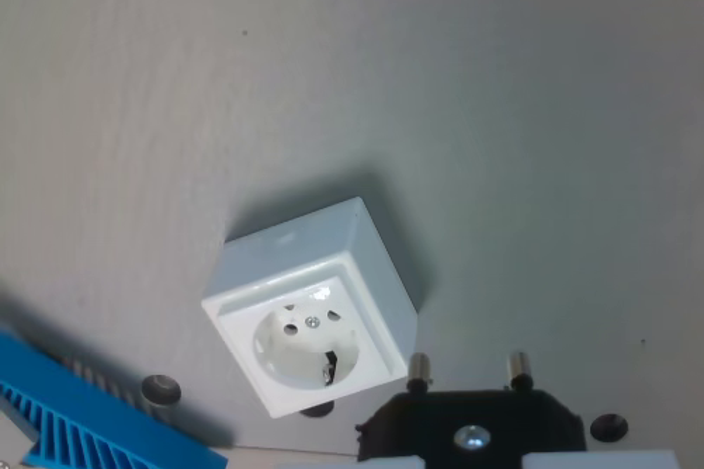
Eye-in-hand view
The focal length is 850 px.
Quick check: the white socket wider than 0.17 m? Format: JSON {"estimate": false}
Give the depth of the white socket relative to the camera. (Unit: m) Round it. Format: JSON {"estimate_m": 0.32}
